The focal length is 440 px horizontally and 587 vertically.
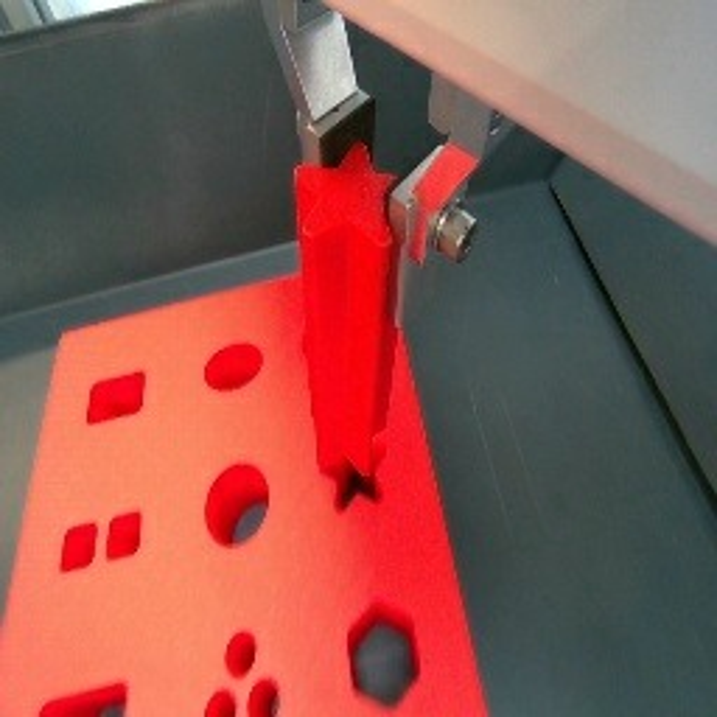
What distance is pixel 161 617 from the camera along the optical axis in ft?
0.70

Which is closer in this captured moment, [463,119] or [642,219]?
[463,119]

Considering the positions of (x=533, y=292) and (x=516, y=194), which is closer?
(x=533, y=292)

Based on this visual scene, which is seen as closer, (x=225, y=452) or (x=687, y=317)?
(x=225, y=452)

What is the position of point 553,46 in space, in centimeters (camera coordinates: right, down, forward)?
(2.9, -3.4, 6.2)

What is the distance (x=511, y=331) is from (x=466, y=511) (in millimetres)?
114

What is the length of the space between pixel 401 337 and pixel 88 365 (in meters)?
0.20

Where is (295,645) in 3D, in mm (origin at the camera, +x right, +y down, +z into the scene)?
(-26, 102, 205)

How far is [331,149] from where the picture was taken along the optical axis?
131 mm

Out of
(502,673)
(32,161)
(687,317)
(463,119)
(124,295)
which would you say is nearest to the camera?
(463,119)

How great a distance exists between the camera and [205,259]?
14.94 inches

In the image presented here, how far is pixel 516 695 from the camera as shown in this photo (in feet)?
0.76

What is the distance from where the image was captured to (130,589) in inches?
8.71

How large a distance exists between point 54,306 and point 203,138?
0.18 m

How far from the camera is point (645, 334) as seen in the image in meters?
0.30

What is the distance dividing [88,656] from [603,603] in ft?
0.90

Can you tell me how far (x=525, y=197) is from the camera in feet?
1.28

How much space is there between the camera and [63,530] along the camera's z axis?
0.24 m

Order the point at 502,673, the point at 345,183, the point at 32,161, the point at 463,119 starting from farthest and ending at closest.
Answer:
1. the point at 32,161
2. the point at 502,673
3. the point at 345,183
4. the point at 463,119

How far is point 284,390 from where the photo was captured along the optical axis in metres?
0.27

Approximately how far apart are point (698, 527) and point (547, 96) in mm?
287

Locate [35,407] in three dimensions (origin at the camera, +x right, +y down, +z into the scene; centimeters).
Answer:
(-24.0, 2.8, 33.0)

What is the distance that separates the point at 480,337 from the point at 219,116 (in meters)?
0.23
